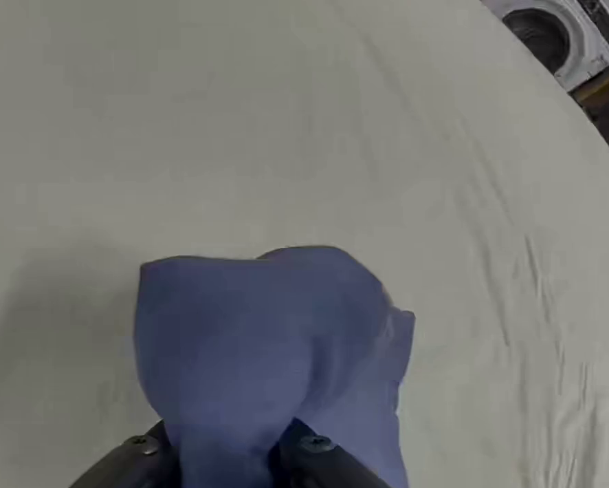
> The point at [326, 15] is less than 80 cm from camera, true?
yes
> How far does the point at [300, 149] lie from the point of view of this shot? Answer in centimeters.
29.1
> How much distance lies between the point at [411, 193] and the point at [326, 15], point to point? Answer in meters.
0.209
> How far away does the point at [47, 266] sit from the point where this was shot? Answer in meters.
0.175
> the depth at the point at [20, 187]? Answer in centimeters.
17.7
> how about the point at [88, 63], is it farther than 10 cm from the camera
yes
